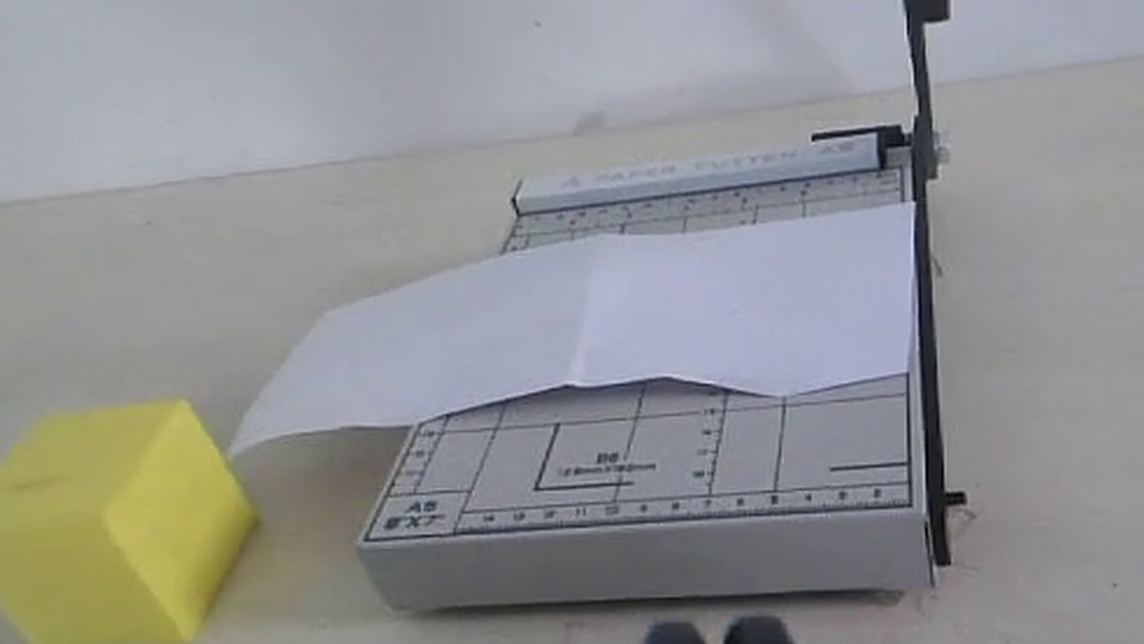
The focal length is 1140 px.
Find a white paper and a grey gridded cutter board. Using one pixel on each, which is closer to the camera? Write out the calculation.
White paper: at (794, 305), depth ≈ 40.8 cm
Grey gridded cutter board: at (649, 489), depth ≈ 34.9 cm
Compare the depths: 34.9 < 40.8
Answer: grey gridded cutter board
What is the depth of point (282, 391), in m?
0.45
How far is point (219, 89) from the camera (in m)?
0.68
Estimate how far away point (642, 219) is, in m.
0.48
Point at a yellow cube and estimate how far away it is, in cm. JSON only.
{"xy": [117, 514], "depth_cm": 36.6}
